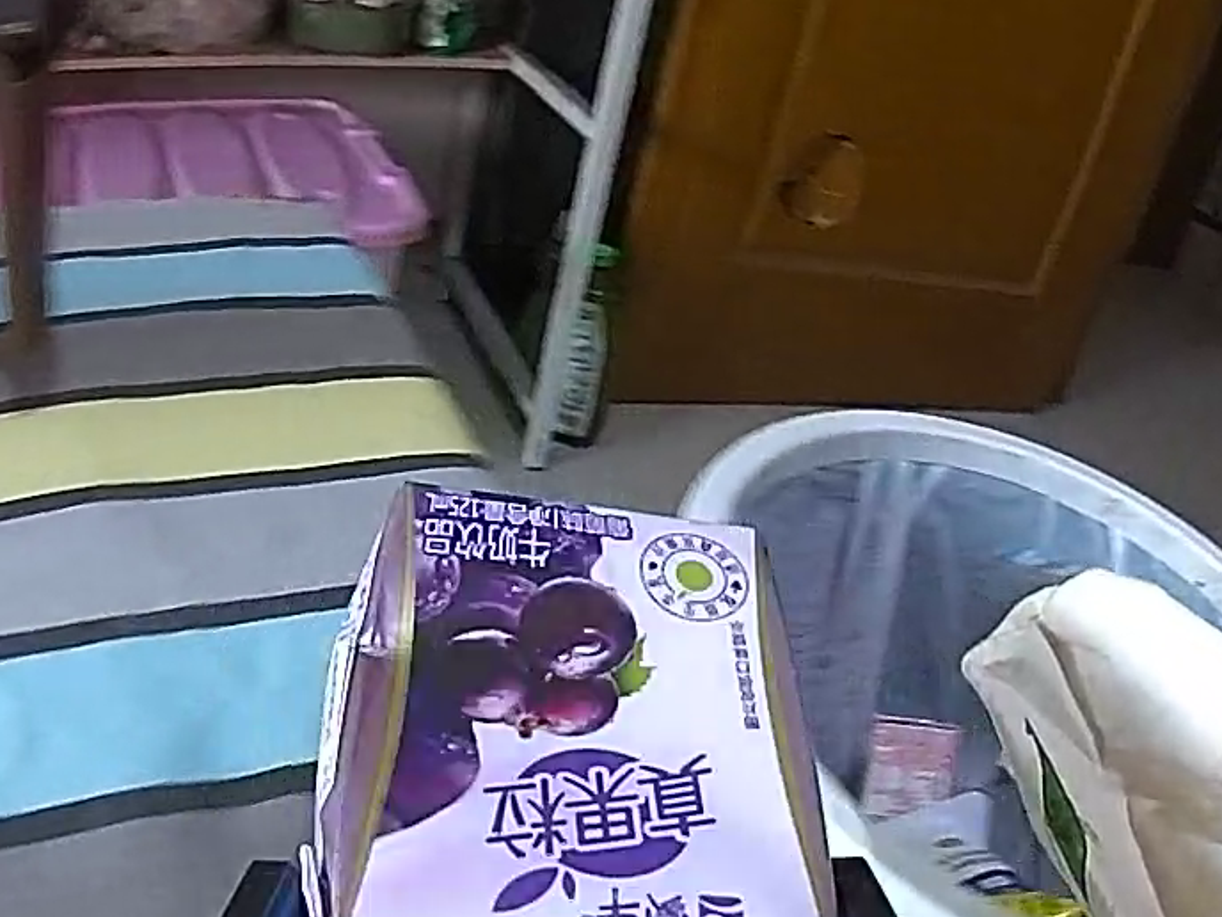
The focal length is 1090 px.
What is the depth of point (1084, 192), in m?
1.350
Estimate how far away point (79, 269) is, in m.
0.363
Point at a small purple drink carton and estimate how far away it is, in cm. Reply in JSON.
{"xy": [571, 880], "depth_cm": 10.1}
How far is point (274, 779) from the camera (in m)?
0.219
